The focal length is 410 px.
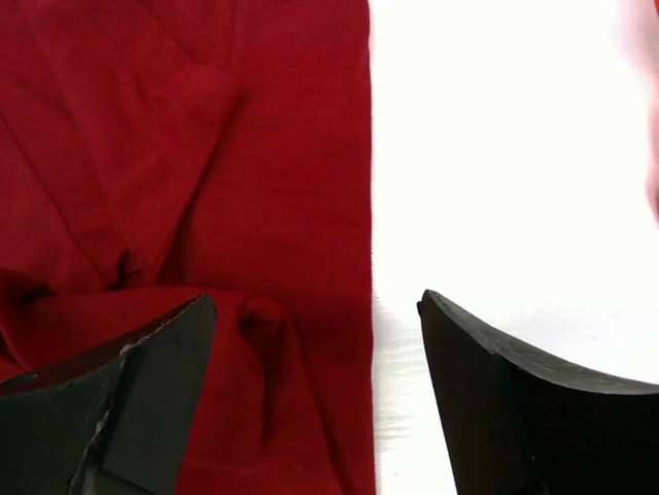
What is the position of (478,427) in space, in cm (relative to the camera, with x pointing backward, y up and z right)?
(-9.3, -4.0, 3.4)

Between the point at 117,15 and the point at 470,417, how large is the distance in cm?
23.9

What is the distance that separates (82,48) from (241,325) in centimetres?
16.2

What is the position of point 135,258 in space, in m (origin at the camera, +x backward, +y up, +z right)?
(-0.199, -0.004, -0.096)

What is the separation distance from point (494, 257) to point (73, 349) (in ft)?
0.697

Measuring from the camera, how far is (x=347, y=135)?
20.9 centimetres

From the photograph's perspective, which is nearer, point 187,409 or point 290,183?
point 187,409

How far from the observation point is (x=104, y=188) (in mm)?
199

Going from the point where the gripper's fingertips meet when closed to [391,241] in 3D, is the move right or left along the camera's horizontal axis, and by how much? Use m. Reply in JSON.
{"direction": "right", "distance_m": 0.037}

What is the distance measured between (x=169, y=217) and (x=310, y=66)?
0.105 meters

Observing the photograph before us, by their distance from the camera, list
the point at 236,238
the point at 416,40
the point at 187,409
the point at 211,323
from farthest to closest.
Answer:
the point at 416,40, the point at 236,238, the point at 211,323, the point at 187,409

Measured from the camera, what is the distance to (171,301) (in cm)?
19.2

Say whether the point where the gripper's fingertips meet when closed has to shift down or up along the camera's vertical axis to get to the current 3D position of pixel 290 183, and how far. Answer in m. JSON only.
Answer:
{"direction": "up", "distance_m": 0.053}

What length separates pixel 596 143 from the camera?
22.2 cm

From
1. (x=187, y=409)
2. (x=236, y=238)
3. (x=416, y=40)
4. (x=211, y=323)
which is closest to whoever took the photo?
(x=187, y=409)

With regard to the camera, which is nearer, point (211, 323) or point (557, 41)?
point (211, 323)

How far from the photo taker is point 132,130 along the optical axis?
0.665 feet

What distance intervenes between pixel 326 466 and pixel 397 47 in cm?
22.2

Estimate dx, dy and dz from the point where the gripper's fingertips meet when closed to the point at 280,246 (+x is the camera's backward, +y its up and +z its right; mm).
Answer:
(-54, 21, -20)

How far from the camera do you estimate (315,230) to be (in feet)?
0.673

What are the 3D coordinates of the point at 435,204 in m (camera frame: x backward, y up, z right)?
(-0.218, 0.024, 0.055)

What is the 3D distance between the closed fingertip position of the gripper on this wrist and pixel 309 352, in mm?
62

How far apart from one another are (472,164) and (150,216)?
16.9cm

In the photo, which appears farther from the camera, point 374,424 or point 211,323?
point 374,424

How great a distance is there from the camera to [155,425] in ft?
0.323

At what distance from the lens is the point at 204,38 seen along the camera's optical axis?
0.206 metres

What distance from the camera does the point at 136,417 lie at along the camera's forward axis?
0.293 feet
